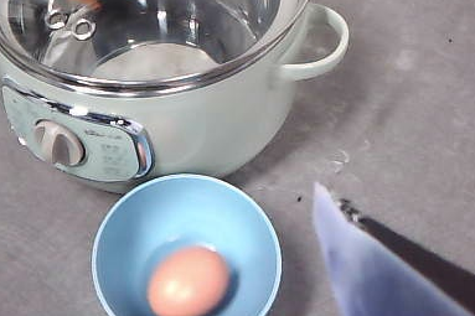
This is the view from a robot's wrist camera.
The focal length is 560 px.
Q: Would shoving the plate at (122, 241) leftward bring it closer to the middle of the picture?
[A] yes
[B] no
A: B
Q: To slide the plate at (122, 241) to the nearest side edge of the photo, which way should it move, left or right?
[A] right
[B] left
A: B
